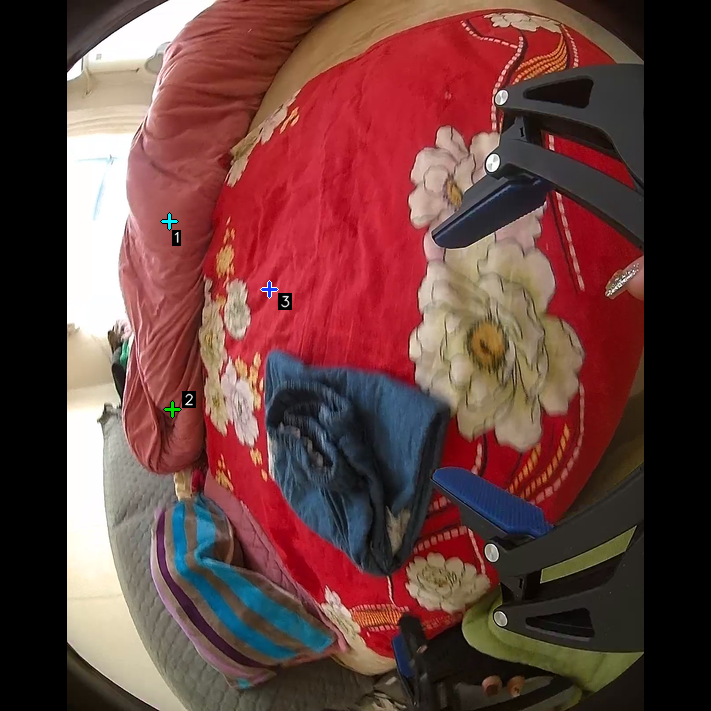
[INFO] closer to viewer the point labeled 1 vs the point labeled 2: the point labeled 1
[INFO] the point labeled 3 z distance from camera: 36 cm
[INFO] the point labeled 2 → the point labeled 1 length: 53 cm
